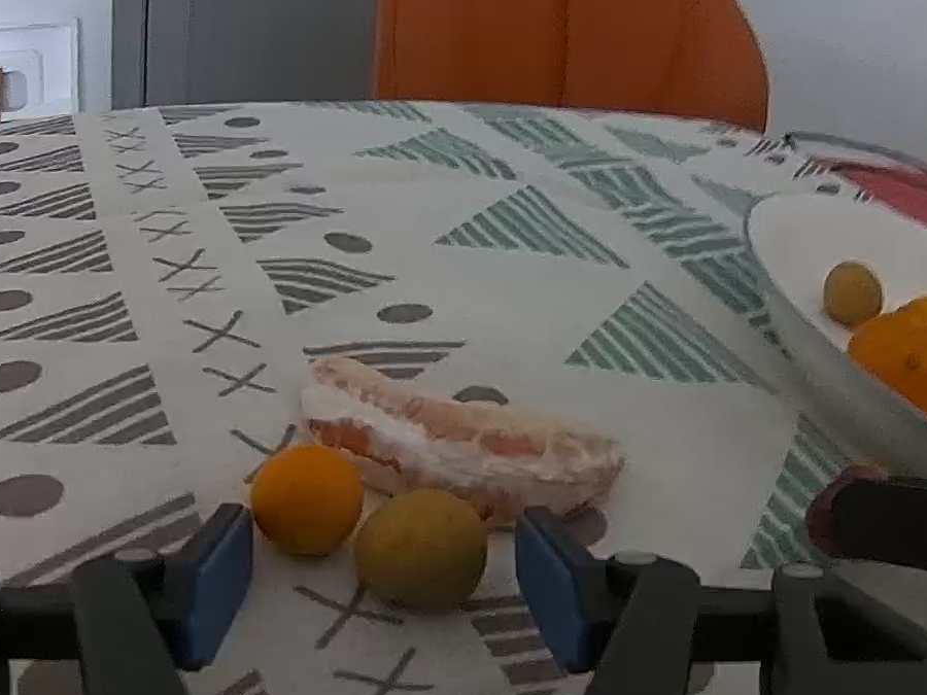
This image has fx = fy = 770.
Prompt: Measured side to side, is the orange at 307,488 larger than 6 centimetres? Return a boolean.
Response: false

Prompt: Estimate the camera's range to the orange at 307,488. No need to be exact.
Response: 16 centimetres

